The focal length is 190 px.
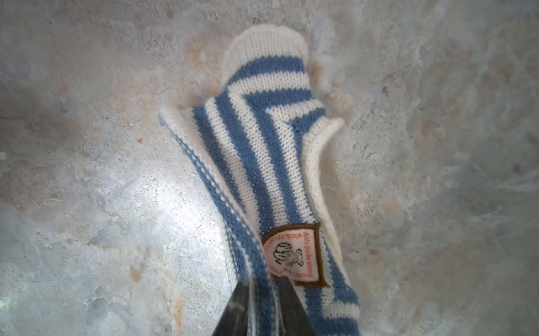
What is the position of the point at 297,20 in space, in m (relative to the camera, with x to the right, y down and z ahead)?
(0.023, -0.094, 0.118)

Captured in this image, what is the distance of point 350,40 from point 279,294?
0.140m

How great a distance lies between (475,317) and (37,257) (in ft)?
1.065

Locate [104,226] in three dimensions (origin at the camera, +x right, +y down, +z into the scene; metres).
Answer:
(-0.118, 0.032, 0.144)

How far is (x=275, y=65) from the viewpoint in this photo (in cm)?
11.3

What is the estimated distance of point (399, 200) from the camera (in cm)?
12.2

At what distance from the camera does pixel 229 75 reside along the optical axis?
0.120m

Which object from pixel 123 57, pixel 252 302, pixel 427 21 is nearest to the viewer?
pixel 252 302

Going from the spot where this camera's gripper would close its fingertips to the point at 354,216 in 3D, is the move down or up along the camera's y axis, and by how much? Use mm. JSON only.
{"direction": "up", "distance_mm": 28}

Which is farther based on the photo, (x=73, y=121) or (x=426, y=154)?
(x=73, y=121)

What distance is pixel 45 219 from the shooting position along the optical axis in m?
0.149

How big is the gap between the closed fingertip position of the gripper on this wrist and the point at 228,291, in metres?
0.055

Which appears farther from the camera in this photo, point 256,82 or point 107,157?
point 107,157

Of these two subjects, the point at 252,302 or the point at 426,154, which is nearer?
the point at 252,302

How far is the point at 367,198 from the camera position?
0.405 feet

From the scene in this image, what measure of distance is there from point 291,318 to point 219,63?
0.451 feet

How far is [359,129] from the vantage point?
0.120 m

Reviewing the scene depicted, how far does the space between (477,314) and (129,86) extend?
27.4cm

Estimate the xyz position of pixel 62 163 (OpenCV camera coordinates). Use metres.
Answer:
(-0.150, -0.013, 0.144)

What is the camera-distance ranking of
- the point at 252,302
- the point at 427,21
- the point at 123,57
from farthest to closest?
the point at 123,57, the point at 427,21, the point at 252,302

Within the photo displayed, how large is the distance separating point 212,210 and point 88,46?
0.139 m

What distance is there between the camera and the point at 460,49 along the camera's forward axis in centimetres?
11.1

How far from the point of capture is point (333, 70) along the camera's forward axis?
0.390 feet

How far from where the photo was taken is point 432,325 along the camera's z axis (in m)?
0.126

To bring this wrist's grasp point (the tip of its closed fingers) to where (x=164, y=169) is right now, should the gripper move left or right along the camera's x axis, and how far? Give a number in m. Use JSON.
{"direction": "left", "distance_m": 0.067}

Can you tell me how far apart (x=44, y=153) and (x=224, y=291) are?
168mm

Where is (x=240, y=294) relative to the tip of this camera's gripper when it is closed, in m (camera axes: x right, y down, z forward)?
(-0.007, -0.006, -0.014)
